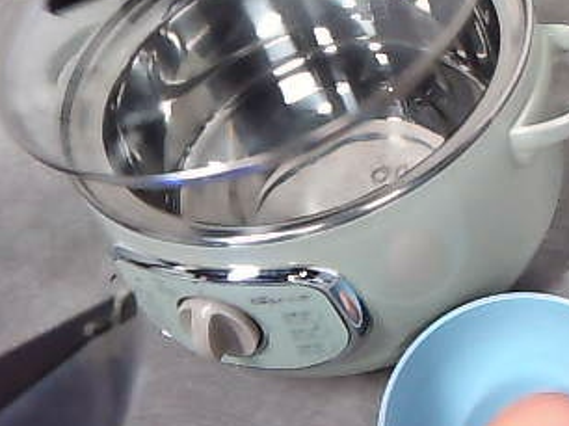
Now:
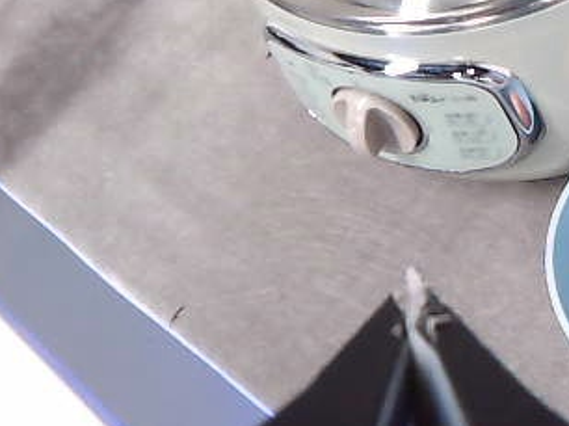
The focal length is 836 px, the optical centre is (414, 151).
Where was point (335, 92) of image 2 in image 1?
[180, 302]
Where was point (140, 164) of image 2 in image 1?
out of view
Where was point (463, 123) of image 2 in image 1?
[299, 321]
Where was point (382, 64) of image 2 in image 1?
[224, 272]
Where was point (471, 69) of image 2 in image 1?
[303, 272]
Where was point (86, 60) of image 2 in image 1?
out of view
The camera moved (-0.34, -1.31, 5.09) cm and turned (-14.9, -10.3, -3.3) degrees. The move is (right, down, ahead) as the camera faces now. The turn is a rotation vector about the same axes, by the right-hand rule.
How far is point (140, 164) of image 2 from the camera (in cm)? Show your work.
Match in image 1: out of view, so can't triangulate
Estimated depth ≈ 48.6 cm
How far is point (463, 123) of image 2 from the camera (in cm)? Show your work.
Match in image 1: (299, 321)
Lens distortion: small
Without the rotation = (299, 321) rotated by (14.9, 10.3, 3.3) degrees = (448, 98)
Disparity in y = 98 − 123 = -25 px
Pixels from centre = 98 − 151 = -53 px
Depth = (focal length × move down − pixels from centre × move ahead) ÷ disparity = (836 × (-1.31) − (-53) × 5.09) ÷ (-25) = (-1095.16 − (-269.77)) ÷ (-25) = -825.39 ÷ (-25) = 33.0 cm
